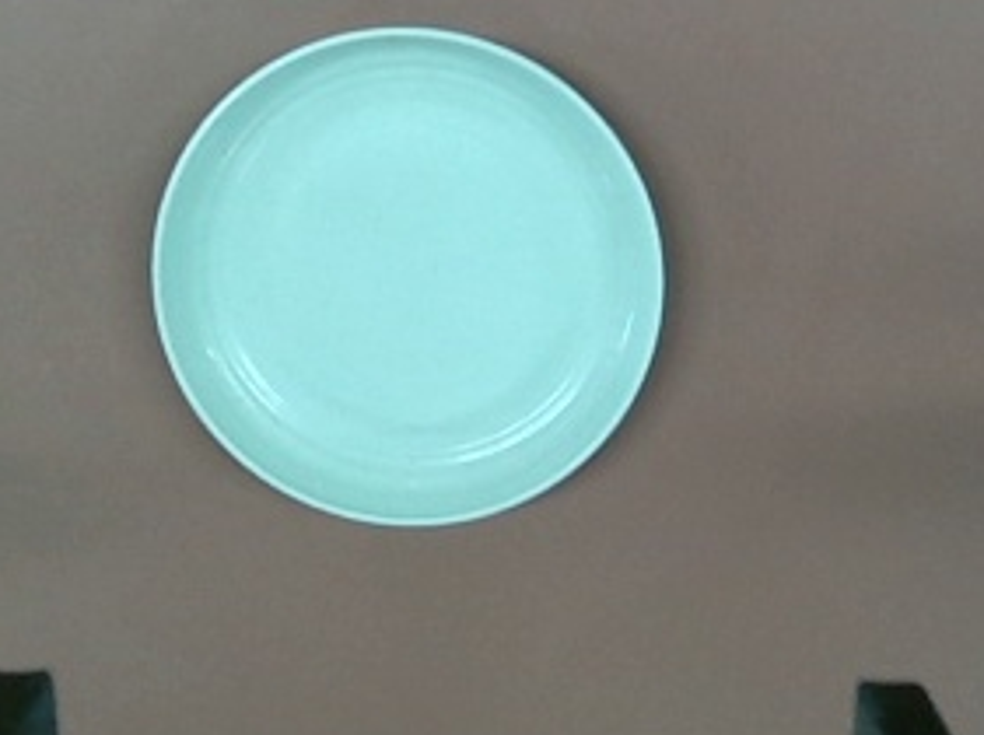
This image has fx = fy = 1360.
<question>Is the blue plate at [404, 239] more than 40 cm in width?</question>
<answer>nope</answer>
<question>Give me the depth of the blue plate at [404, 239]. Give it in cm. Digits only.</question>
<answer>54.1</answer>
